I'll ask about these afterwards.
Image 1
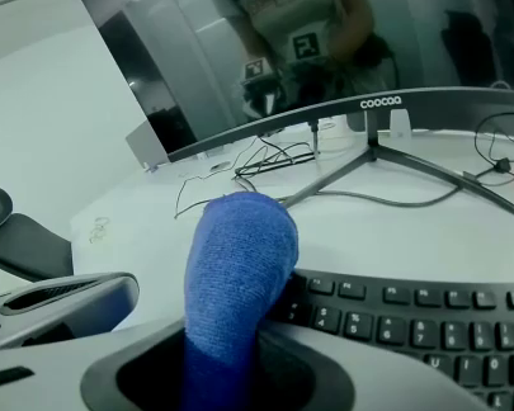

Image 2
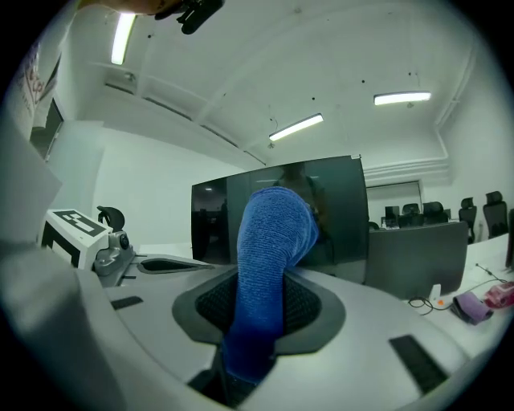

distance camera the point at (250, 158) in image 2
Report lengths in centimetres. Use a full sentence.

From where the picture was taken, the point at (250, 158) in image 2 is about 380.1 cm away.

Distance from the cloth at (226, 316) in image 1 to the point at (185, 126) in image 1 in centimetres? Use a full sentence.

The point at (185, 126) in image 1 and the cloth at (226, 316) in image 1 are 26.5 cm apart.

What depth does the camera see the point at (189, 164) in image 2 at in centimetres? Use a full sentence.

The point at (189, 164) in image 2 appears at a camera distance of 229.7 cm.

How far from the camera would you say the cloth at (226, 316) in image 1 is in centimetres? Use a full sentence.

The camera is separated from the cloth at (226, 316) in image 1 by 7.1 cm.

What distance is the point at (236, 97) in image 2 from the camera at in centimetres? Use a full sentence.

The distance from the camera to the point at (236, 97) in image 2 comes out to 200.6 cm.

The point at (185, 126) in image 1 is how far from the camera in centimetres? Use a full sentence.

In camera coordinates, the point at (185, 126) in image 1 has a depth of 25.9 cm.

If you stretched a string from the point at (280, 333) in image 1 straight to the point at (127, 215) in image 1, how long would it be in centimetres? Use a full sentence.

A string stretched from the point at (280, 333) in image 1 to the point at (127, 215) in image 1 would measure 57.0 cm.

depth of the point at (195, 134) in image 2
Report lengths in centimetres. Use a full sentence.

From the look of it, the point at (195, 134) in image 2 is 244.9 cm from the camera.

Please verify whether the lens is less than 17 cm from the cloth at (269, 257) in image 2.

yes

